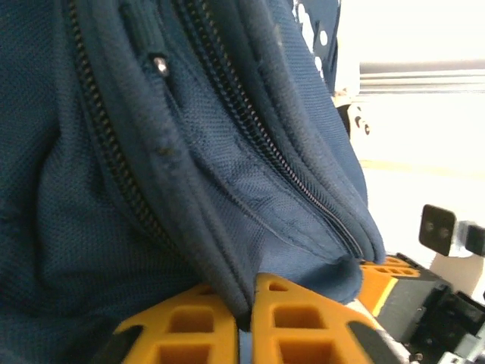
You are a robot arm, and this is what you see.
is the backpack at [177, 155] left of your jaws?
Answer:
yes
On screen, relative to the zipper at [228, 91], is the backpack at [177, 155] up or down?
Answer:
down
